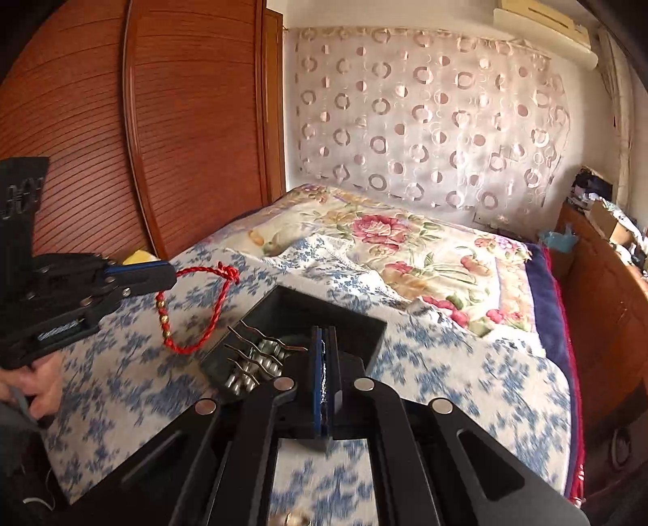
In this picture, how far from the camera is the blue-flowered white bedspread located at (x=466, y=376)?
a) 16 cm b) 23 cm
b)
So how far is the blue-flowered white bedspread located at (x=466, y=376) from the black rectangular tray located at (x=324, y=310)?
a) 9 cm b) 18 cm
b)
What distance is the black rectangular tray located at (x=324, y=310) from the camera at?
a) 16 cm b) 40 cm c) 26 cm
c)
